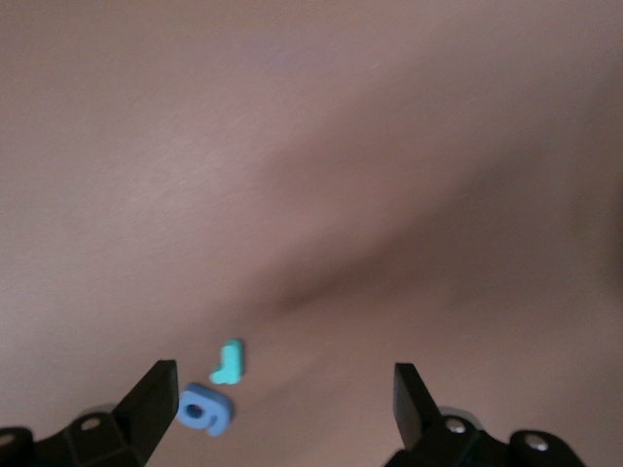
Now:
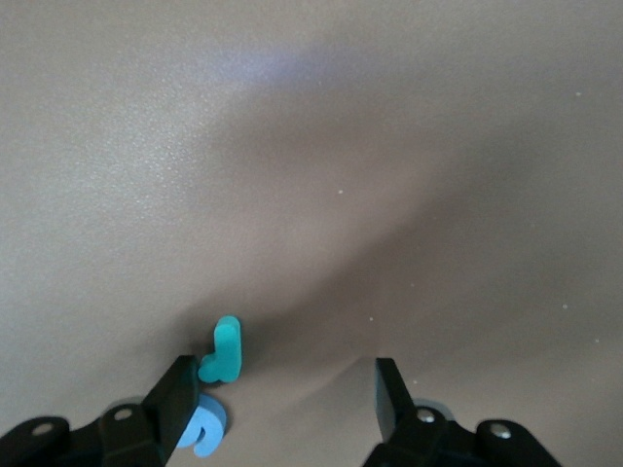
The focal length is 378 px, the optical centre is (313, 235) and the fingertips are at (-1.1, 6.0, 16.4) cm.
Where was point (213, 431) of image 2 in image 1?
[221, 418]
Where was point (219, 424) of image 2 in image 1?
[226, 413]
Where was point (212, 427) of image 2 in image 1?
[220, 415]
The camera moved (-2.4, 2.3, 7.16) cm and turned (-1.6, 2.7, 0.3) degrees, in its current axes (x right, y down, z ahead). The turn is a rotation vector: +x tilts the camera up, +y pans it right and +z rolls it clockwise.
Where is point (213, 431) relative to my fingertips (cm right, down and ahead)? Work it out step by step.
Match in image 1: (221, 418)
Lens distortion: small
With the camera's turn undone = (221, 418) rotated by (1.6, -2.7, -0.3) degrees = (204, 408)
Parallax in y = 408 - 431 = -23 px
Pixels from centre = 408 - 235 = 173 px
Depth = (focal length * move down - pixels from centre * move ahead) / parallax = (378 * 2.3 - 173 * 7.16) / (-23) = (869.4 - 1238.68) / (-23) = -369.28 / (-23) = 16.1 cm
Right of the camera ≈ -4.3 cm
Down from the camera ≈ 8.5 cm
From the fingertips = (right, down, depth) - fingertips = (-4.3, 8.5, 16.1) - (-1.1, 6.0, 16.4) = (-3.2, 2.5, -0.3) cm
If I closed now, would that point be between the fingertips? no
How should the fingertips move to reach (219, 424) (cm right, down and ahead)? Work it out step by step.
Match in image 1: (226, 413)
Lens distortion: small
With the camera's turn undone = (226, 413) rotated by (1.6, -2.7, -0.3) degrees = (209, 403)
Parallax in y = 403 - 424 = -21 px
Pixels from centre = 403 - 235 = 168 px
Depth = (focal length * move down - pixels from centre * move ahead) / parallax = (378 * 2.3 - 168 * 7.16) / (-21) = (869.4 - 1202.88) / (-21) = -333.48 / (-21) = 15.9 cm
Right of the camera = (x - centre x) * depth / focal length = (219 - 313) * 15.9 / 378 = -4.0 cm
Down from the camera = (y - centre y) * depth / focal length = (424 - 235) * 15.9 / 378 = 8.0 cm
From the fingertips = (right, down, depth) - fingertips = (-4.0, 8.0, 15.9) - (-1.1, 6.0, 16.4) = (-2.9, 2.0, -0.5) cm
If I closed now, would that point be between the fingertips? no
